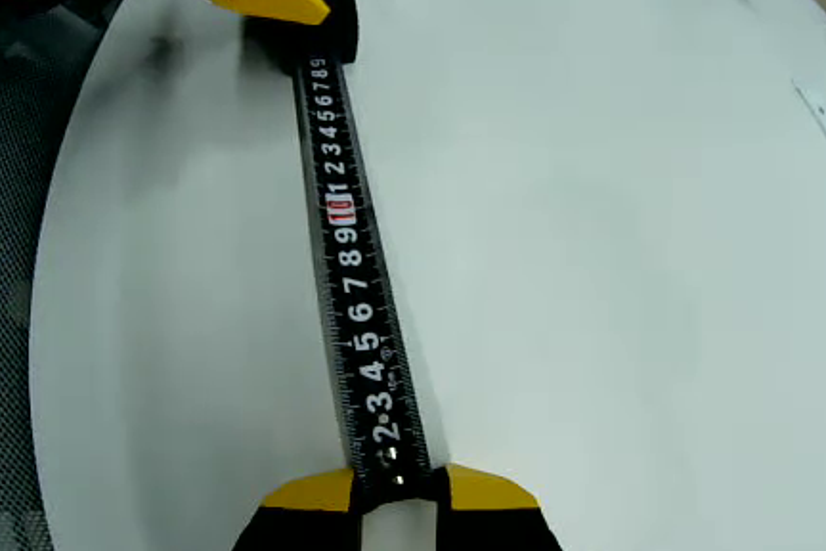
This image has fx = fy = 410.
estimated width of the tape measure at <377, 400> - 0.9 inches
